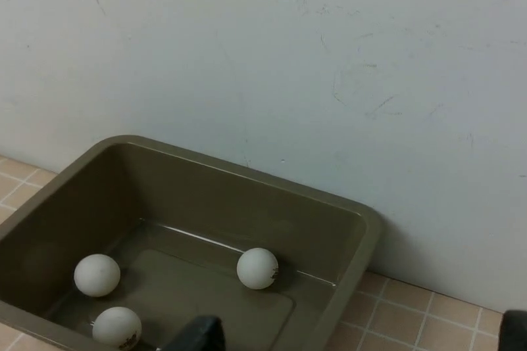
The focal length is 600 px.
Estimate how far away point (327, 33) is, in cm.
45.9
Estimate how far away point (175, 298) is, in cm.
57.6
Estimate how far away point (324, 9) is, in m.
0.446
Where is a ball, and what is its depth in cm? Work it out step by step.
Pixel: (256, 262)
Edges: (257, 248), (257, 289)
Apparent size = 289 - 248 = 41 px
Physical size ≈ 4.0 cm
Distance from the camera = focal length · physical size / apparent size = 600 · 4.0 / 41 = 58.5 cm
